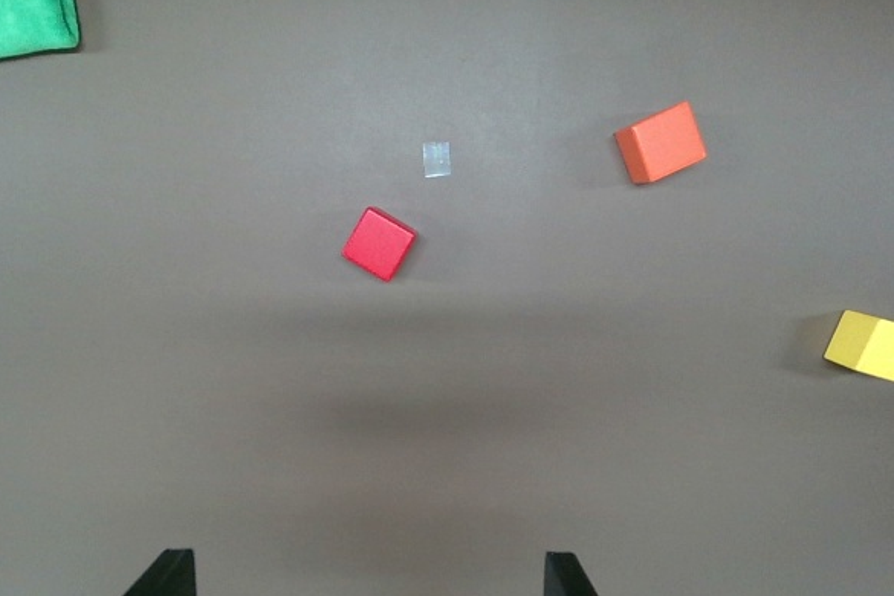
Going by the hand-eye camera, the hand must shift toward the red block at x=379, y=243 up.
The fingertips would draw even with the red block at x=379, y=243 after a forward move of 36.0 centimeters.
